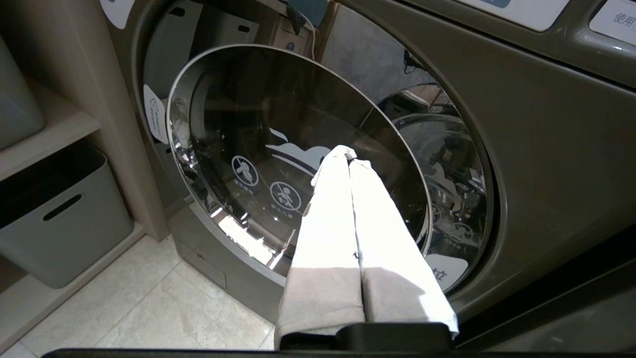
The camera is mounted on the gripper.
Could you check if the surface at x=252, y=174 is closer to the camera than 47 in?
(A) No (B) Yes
(B) Yes
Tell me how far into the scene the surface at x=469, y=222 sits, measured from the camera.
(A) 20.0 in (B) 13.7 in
(B) 13.7 in
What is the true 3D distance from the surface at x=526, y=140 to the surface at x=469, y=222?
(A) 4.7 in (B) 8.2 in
(A) 4.7 in
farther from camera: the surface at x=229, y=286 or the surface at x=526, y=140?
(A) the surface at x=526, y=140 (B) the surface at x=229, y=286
(B) the surface at x=229, y=286
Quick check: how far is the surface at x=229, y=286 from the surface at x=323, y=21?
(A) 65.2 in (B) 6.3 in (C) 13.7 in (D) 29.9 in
(D) 29.9 in
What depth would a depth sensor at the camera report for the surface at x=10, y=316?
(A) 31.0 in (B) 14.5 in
(A) 31.0 in
